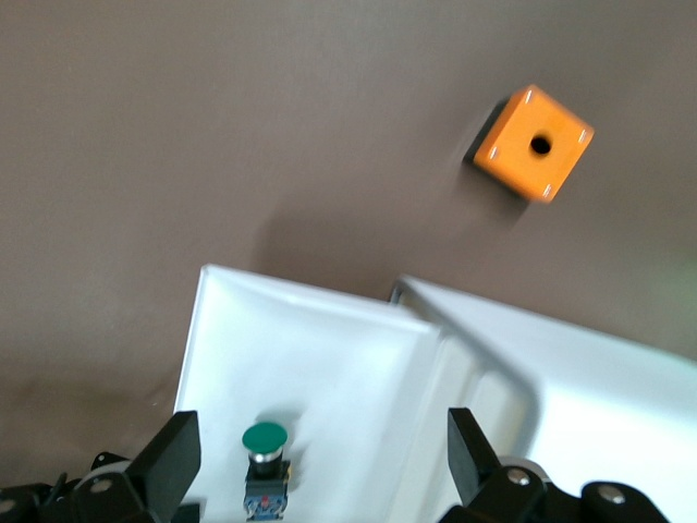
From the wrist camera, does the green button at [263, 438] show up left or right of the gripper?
It's left for the green button at [263, 438].
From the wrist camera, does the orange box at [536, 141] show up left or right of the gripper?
It's right for the orange box at [536, 141].
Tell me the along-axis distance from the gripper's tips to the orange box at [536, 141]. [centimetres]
24 centimetres from the fingertips.
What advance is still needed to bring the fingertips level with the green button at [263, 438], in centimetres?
18 centimetres ahead.
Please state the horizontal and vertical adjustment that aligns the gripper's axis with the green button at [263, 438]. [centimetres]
You'd move 6 centimetres to the left and 11 centimetres down.
